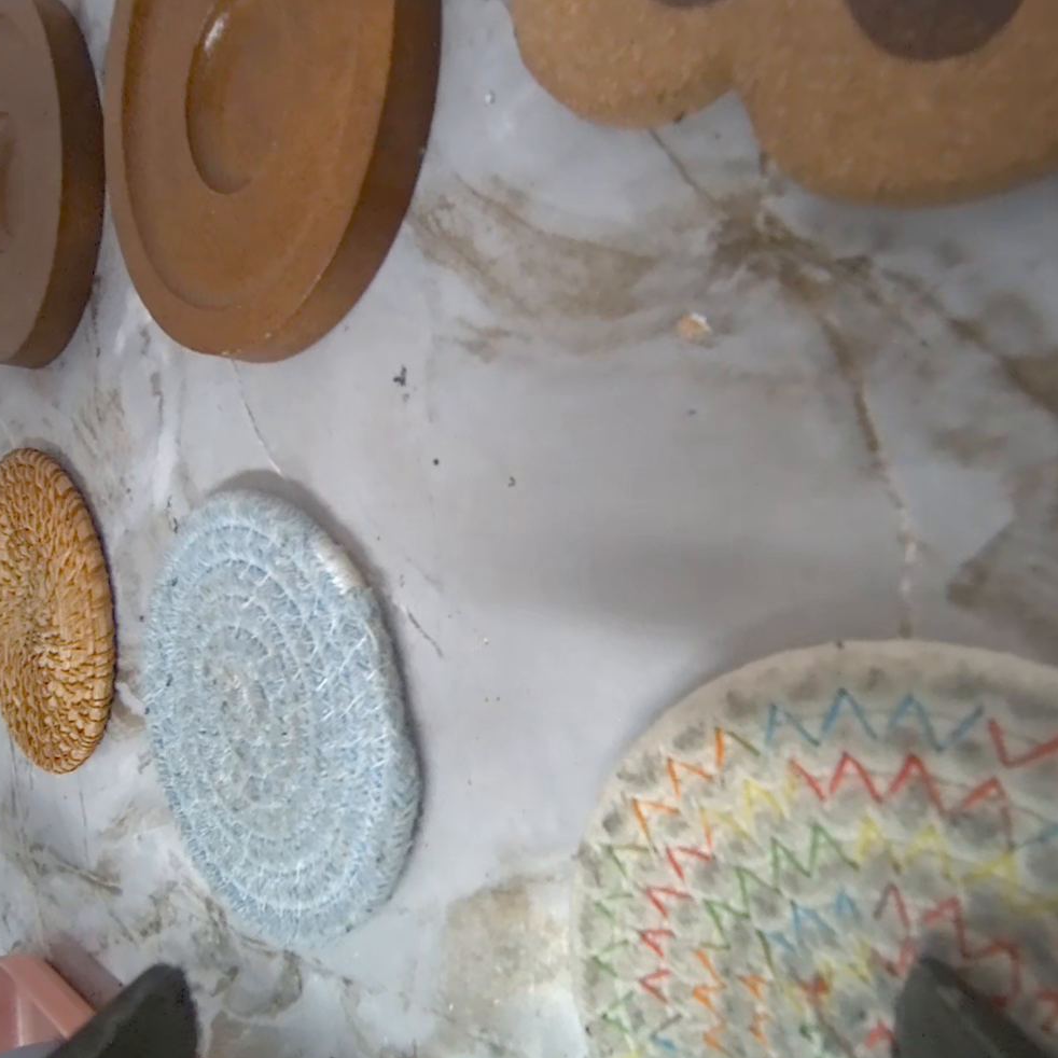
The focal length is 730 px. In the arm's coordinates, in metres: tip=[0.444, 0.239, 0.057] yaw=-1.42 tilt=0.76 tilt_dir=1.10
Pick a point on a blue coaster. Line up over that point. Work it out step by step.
Blue coaster: at (283, 748)
Spot straight below the gripper: (651, 906)
Gap right in the picture ≈ -0.097 m
Gap up in the picture ≈ 0.011 m
Picture right, in the arm's axes = (cos(yaw), sin(yaw)) = (cos(-1.42), sin(-1.42)) = (0.150, -0.989)
Picture up, in the arm's axes = (-sin(yaw), cos(yaw)) = (0.989, 0.150)
Move = gap right × picture right + gap up × picture up = -0.097 × (0.150, -0.989) + 0.011 × (0.989, 0.150) = (-0.004, 0.098) m
Target = tip + move = (0.444, 0.239) + (-0.004, 0.098) = (0.440, 0.337) m
Distance to move = √((-0.004)² + 0.098²) = 0.098 m
Lined up already (within 0.02 m)? 0.098 ≥ 0.02, so no
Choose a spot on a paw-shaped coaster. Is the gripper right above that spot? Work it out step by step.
Paw-shaped coaster: at (930, 74)
Spot straight below the gripper: (651, 906)
Gap right in the picture ≈ 0.039 m
Gap up in the picture ≈ 0.107 m
Picture right, in the arm's axes = (cos(yaw), sin(yaw)) = (cos(-1.42), sin(-1.42)) = (0.150, -0.989)
Picture up, in the arm's axes = (-sin(yaw), cos(yaw)) = (0.989, 0.150)
Move = gap right × picture right + gap up × picture up = 0.039 × (0.150, -0.989) + 0.107 × (0.989, 0.150) = (0.112, -0.023) m
Target = tip + move = (0.444, 0.239) + (0.112, -0.023) = (0.556, 0.216) m
Distance to move = √(0.112² + (-0.023)²) = 0.114 m
Lined up (within 0.02 m)? 0.114 ≥ 0.02, so no
